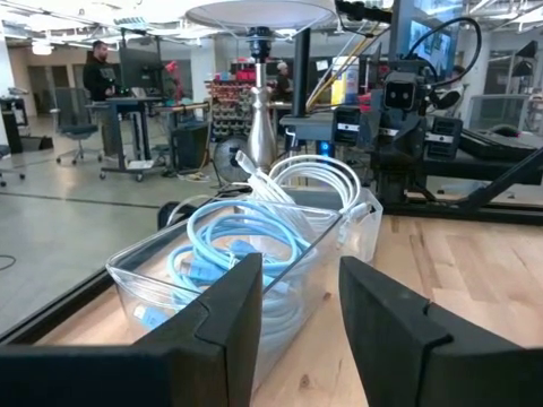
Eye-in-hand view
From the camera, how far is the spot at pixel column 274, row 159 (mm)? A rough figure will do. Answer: 694 mm
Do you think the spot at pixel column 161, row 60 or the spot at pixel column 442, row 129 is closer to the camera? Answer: the spot at pixel column 442, row 129
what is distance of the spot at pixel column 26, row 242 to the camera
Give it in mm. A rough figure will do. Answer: 2716 mm
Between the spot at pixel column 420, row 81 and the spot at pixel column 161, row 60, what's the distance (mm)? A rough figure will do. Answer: 4133 mm
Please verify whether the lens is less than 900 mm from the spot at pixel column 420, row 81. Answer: yep
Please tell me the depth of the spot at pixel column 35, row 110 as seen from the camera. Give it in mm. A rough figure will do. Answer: 4702 mm
